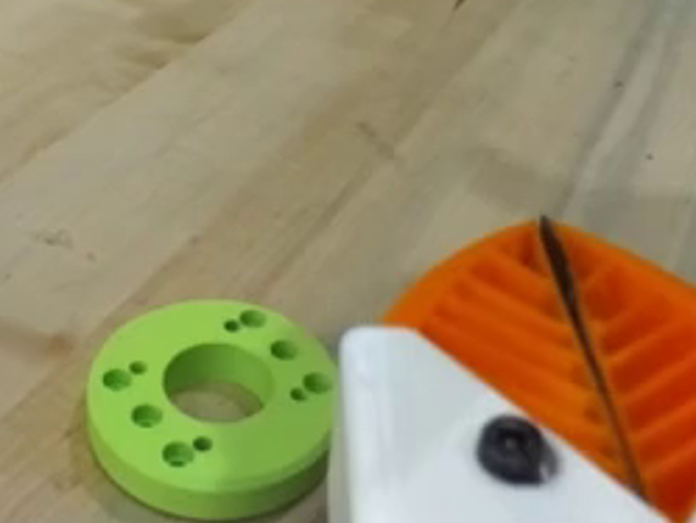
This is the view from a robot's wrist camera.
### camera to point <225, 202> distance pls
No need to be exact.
46 centimetres

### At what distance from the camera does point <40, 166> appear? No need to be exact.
46 centimetres

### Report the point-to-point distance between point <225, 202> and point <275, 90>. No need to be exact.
11 centimetres

